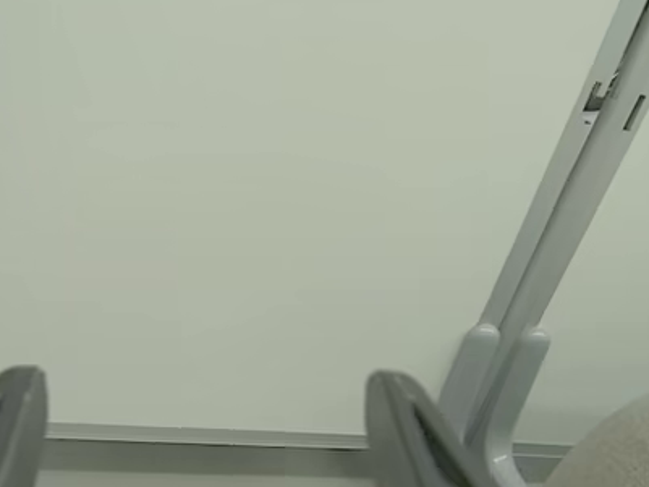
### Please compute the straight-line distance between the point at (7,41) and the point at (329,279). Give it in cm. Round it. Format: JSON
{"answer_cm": 36}

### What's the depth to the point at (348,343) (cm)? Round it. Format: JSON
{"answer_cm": 83}

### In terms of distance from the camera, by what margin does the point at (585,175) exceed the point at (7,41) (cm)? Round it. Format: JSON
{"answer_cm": 25}

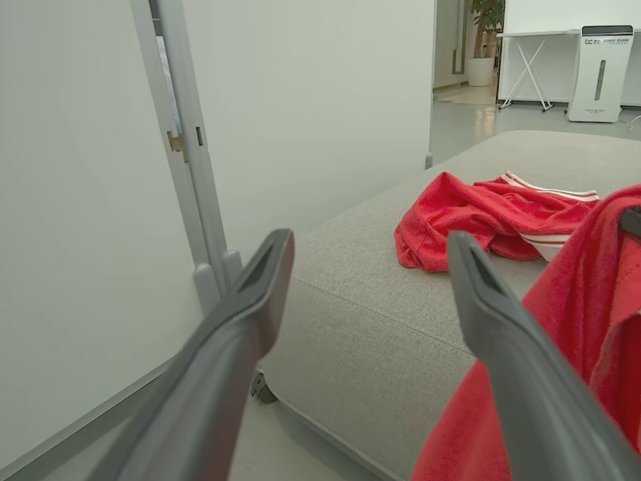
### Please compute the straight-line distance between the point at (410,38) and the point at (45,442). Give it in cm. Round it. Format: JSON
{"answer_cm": 129}

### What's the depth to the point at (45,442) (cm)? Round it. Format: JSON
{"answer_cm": 64}

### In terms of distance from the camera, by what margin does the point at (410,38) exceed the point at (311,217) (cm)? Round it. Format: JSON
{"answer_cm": 16}

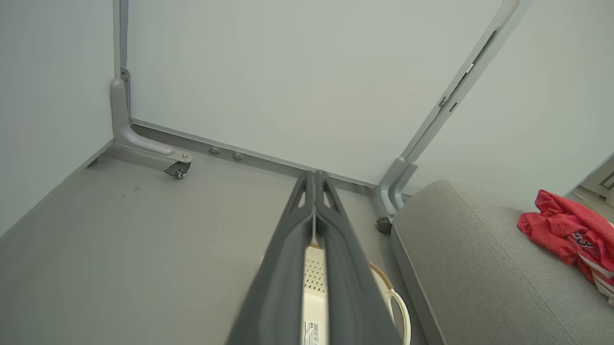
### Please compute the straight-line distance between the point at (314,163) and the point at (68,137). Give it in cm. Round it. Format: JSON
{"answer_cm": 67}

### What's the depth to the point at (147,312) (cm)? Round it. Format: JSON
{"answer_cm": 43}

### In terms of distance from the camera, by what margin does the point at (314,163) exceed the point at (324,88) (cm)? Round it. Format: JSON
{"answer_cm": 16}

